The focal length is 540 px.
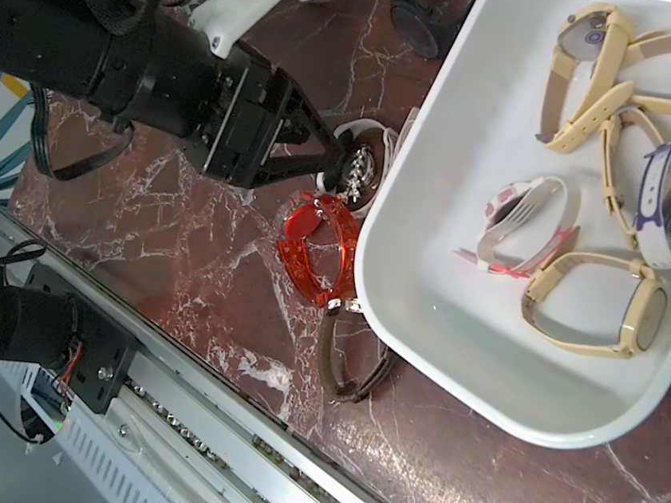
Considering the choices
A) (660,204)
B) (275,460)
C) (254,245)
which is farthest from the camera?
(254,245)

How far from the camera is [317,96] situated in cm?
43.5

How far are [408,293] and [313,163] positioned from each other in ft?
0.340

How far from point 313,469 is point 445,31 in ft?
0.932

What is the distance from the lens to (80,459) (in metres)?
0.493

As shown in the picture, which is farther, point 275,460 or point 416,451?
point 275,460

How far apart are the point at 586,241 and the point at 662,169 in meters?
0.059

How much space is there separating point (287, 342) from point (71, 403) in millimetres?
255

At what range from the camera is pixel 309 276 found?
15.63 inches

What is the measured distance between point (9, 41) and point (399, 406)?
270 mm

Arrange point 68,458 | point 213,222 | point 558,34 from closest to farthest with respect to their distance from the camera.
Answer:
point 558,34
point 213,222
point 68,458

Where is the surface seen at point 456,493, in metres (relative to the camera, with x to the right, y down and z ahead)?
(0.071, 0.130, 0.305)

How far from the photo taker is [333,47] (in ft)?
1.439

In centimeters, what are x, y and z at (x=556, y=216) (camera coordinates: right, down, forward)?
(12.7, -1.9, 30.2)

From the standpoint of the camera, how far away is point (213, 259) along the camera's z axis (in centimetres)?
46.2

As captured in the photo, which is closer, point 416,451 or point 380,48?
point 416,451

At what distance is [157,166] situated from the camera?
534mm

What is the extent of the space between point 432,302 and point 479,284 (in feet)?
0.104

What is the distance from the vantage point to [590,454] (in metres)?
0.271

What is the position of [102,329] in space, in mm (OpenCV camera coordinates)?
(-211, 67, 504)

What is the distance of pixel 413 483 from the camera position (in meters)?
0.321

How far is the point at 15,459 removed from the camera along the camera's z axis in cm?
54.8

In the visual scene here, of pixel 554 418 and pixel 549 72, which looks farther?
pixel 549 72
